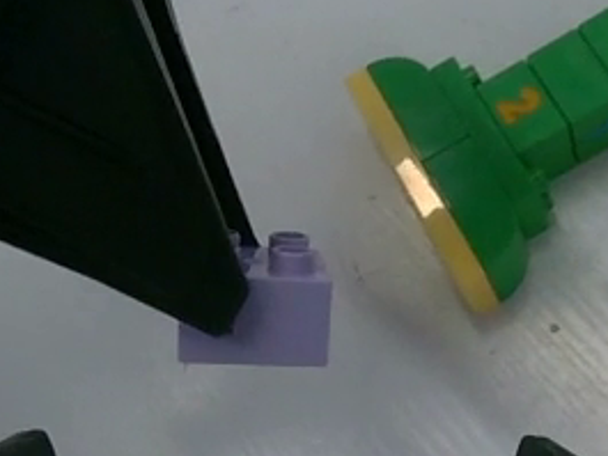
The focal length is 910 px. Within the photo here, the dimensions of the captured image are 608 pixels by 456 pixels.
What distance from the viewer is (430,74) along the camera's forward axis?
0.32m

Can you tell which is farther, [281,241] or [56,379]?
[56,379]

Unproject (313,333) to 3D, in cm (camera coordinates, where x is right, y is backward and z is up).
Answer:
(0.2, -18.7, -2.2)

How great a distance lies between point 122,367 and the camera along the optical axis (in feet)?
1.19

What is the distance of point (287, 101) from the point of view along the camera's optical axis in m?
0.38

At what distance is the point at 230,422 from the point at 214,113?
0.14 meters

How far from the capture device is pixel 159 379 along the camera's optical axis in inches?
13.88

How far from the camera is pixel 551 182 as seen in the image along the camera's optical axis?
0.33 m

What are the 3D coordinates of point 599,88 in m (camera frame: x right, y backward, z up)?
(0.096, -0.299, 0.045)

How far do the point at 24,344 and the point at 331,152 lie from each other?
15.4cm

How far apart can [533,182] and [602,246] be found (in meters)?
0.04

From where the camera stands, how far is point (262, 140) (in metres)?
0.38

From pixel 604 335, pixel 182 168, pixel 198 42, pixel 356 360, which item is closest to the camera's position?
pixel 182 168

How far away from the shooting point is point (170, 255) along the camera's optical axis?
0.566 feet

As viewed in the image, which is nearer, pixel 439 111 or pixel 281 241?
pixel 281 241

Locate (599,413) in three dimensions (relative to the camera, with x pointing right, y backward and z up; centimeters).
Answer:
(9.7, -28.8, -6.1)

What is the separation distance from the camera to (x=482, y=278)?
29.2cm

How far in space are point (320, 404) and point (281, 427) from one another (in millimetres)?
17

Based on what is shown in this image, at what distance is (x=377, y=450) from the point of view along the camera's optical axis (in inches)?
12.20

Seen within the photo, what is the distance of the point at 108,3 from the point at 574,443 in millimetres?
207

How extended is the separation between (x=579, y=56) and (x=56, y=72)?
19.9 centimetres

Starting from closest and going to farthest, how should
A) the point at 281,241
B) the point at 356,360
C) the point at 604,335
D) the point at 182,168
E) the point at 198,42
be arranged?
the point at 182,168 → the point at 281,241 → the point at 604,335 → the point at 356,360 → the point at 198,42

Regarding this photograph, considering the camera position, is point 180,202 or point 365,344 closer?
point 180,202
